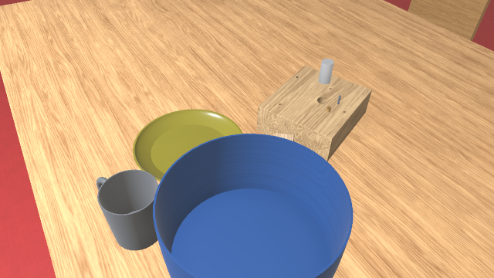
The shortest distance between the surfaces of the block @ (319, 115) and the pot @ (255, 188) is 116 millimeters.
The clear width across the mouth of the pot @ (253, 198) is 253 millimeters.
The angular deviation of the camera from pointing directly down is 48°.
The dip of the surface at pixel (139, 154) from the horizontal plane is 36°.
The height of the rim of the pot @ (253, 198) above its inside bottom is 120 millimeters.
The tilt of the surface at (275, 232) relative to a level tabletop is 0°.
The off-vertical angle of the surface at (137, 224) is 3°.
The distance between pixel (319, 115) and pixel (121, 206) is 396 millimeters.
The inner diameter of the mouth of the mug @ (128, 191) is 82 millimeters.
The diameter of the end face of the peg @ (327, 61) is 26 millimeters.
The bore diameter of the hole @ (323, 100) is 26 millimeters.
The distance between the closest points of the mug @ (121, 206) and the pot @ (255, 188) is 11 millimeters.
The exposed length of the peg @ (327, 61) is 48 millimeters.
